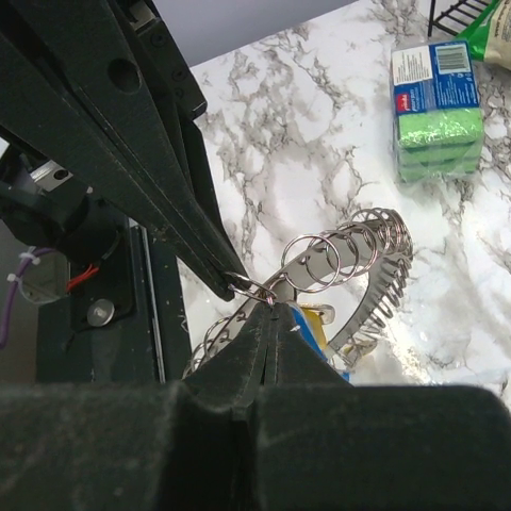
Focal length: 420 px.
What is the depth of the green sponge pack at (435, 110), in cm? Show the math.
Actual size ≈ 7.2 cm
Endpoints: (395, 115), (478, 106)
Apparent size = √((478 - 395)² + (115 - 106)²) = 83 px
Depth = focal length × actual size / apparent size = 420 × 7.2 / 83 = 36.4 cm
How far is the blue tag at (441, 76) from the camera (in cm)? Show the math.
Actual size ≈ 7.3 cm
Endpoints: (392, 81), (473, 73)
Apparent size = √((473 - 392)² + (81 - 73)²) = 81 px
Depth = focal length × actual size / apparent size = 420 × 7.3 / 81 = 37.9 cm
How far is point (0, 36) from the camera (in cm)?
10.1
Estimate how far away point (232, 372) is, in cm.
8.5
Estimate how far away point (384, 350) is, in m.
0.35
